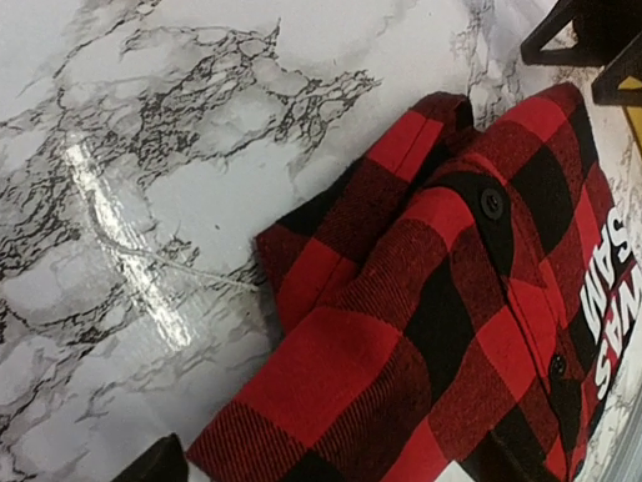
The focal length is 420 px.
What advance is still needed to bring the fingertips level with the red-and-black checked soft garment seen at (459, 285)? 0.058 m
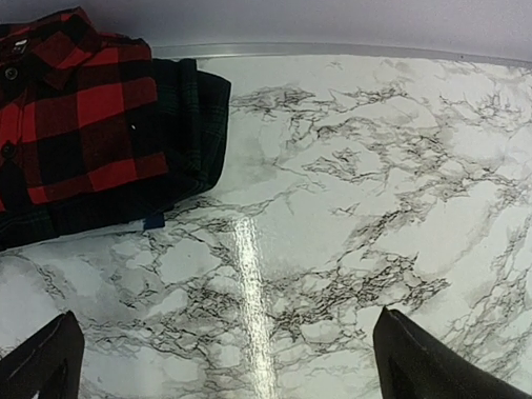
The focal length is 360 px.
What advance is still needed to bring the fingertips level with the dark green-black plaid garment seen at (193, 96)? 0.293 m
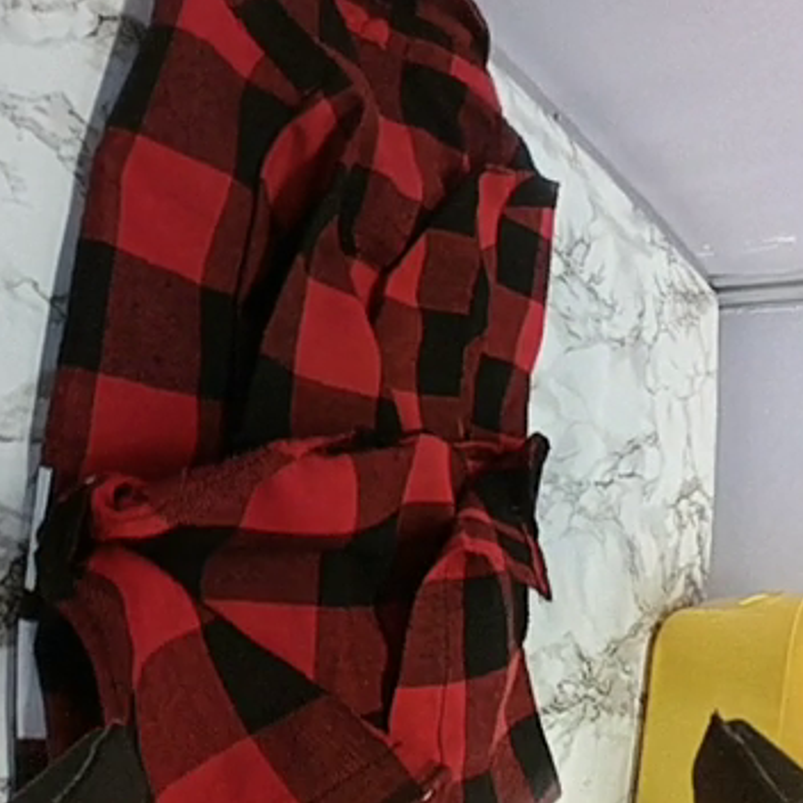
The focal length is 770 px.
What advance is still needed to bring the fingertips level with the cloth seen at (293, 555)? 0.131 m
